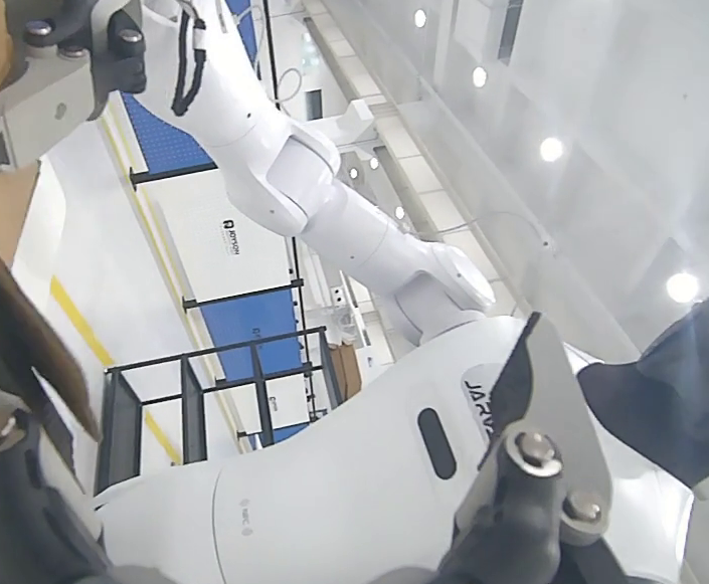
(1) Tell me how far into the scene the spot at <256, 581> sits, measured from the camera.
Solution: roughly 0.46 m
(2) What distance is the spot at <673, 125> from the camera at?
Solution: roughly 3.60 m
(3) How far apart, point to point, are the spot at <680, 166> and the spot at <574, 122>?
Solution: roughly 0.96 m
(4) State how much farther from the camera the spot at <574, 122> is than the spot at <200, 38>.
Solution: roughly 4.04 m
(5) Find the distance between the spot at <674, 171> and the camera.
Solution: roughly 3.68 m
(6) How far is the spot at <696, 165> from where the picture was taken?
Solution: roughly 3.54 m
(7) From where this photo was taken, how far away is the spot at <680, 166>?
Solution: roughly 3.64 m
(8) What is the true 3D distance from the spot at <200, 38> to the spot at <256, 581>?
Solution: roughly 0.48 m
